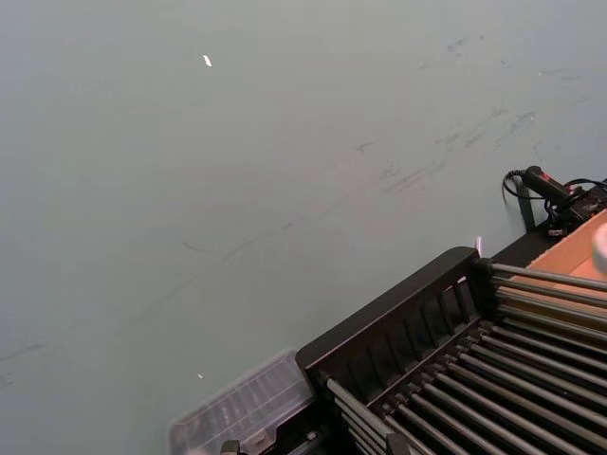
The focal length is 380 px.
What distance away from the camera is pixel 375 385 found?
15.13 inches

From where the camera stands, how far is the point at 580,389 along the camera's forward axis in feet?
0.950

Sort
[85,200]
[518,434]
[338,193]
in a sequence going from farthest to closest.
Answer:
1. [338,193]
2. [85,200]
3. [518,434]

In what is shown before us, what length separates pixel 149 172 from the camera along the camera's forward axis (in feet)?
1.196

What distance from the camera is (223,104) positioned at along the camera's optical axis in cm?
37.4

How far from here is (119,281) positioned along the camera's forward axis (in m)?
0.375

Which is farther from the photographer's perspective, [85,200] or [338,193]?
[338,193]

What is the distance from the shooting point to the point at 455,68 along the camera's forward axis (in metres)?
0.471

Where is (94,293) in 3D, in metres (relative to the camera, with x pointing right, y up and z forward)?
(-0.210, -0.065, 0.370)

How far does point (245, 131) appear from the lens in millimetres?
388

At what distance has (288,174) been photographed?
415 millimetres

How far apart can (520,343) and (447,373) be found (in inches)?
3.00

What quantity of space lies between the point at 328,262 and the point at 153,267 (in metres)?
0.196

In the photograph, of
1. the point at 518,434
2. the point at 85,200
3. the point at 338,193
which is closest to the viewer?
the point at 518,434

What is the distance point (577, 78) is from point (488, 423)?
1.751 feet

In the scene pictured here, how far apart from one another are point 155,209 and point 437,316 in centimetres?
31.8

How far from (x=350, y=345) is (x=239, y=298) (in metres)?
0.135

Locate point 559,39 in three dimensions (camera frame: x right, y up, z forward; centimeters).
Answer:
(35.8, 26.8, 52.9)

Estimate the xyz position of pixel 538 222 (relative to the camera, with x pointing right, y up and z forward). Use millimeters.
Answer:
(355, 8, 572)

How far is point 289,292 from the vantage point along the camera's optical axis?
0.443m

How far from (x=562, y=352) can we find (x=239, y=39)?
1.345 feet

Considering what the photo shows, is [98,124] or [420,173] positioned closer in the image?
[98,124]

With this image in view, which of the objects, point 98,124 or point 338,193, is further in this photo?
point 338,193
